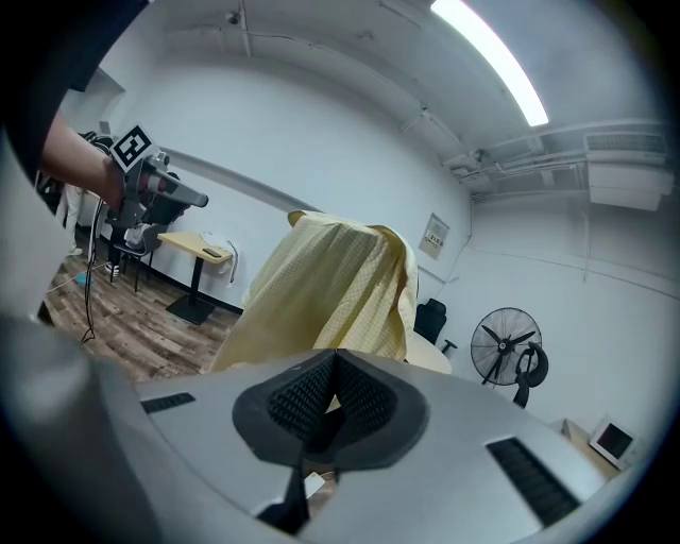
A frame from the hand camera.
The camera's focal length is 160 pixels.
**Question:** Tell me how far into the scene the spot at (351, 203) sits, measured from the camera. Round it. Reply in plain English.
**Answer:** Its depth is about 6 feet.

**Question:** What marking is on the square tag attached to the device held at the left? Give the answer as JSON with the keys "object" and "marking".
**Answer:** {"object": "square tag", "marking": "black and white blocky marker pattern with a white border"}

**Question:** depth of the garment at (334, 286)
Round it. Reply in plain English.
**Answer:** Somewhere near 1 foot.

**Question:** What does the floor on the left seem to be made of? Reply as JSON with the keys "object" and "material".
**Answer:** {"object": "floor", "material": "wood or wood-look planks"}

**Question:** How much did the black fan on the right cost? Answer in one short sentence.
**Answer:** The photo doesn't show what the fan cost, so I can't tell.

**Question:** How far does the spot at (426, 160) lie from the point of view of this shot? Round it. Reply in plain English.
**Answer:** Maybe 6 feet.

